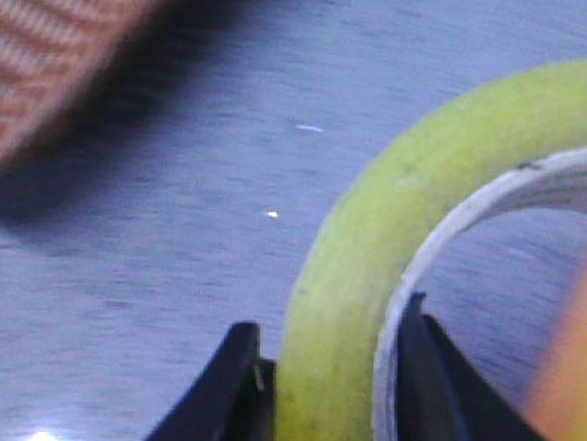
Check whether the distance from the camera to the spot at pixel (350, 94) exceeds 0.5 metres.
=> No.
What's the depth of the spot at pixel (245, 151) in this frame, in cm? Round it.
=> Approx. 33 centimetres.
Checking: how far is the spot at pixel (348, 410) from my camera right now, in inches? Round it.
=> Approx. 4 inches.
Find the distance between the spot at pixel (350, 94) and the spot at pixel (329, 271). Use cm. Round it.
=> Approx. 23 centimetres.
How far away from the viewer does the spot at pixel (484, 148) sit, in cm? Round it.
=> Approx. 11 centimetres.
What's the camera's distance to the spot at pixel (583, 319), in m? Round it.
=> Approx. 0.22 metres.
